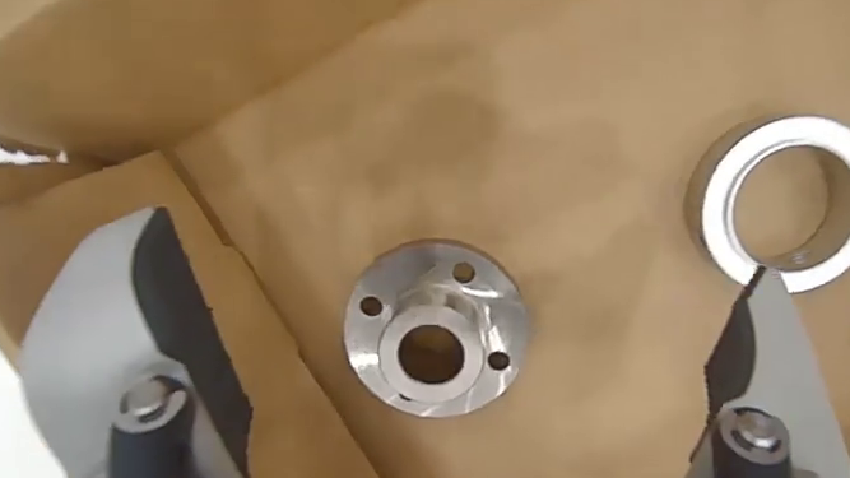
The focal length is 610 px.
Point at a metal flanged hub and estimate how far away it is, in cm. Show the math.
Pixel: (435, 329)
Edges: (344, 328), (528, 328)
Span in pixels = 528 - 344 = 184 px
True span ≈ 5.4 cm
Depth = focal length * true span / span in pixels = 610 * 5.4 / 184 = 17.9 cm
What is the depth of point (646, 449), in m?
0.201
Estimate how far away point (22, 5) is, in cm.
11.7
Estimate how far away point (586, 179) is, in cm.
18.0
